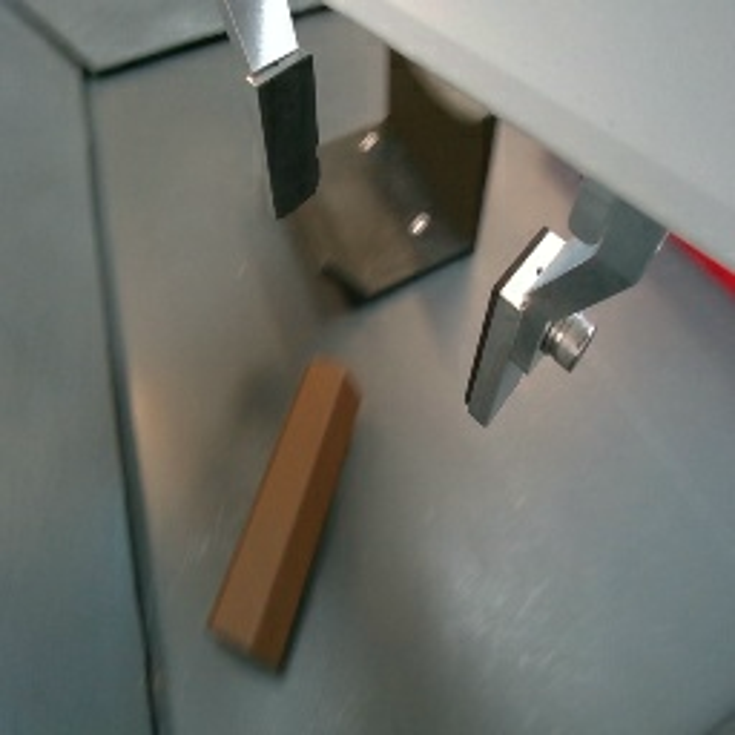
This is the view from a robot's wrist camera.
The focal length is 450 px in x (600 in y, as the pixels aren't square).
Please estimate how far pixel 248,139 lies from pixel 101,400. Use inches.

About 7.8 inches apart.

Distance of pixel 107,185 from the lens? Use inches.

13.2 inches, roughly.

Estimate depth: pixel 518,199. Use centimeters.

Estimated at 31.0 centimeters.

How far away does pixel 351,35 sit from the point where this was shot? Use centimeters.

Maybe 42.1 centimeters.

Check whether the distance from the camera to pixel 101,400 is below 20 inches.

Yes

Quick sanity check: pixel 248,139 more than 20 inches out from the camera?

No

